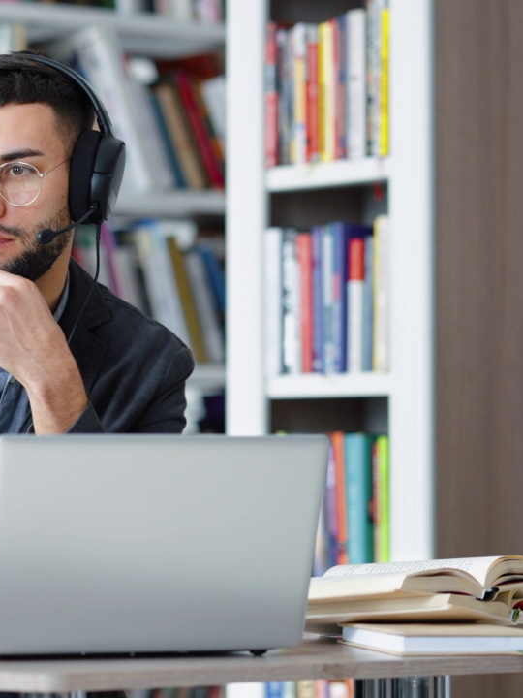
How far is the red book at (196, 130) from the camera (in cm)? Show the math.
Opposite edges: (180, 72), (220, 187)
True span ≈ 32.1 cm
Span in the image = √((220 - 180)² + (187 - 72)²) = 122 px
Focal length ≈ 1410 px
Depth = focal length × true span / span in the image = 1410 × 32.1 / 122 = 371.0 cm
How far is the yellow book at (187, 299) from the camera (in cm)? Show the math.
Opposite edges: (172, 237), (202, 363)
True span ≈ 33.6 cm
Span in the image = √((202 - 172)² + (363 - 237)²) = 130 px
Depth = focal length × true span / span in the image = 1410 × 33.6 / 130 = 364.4 cm
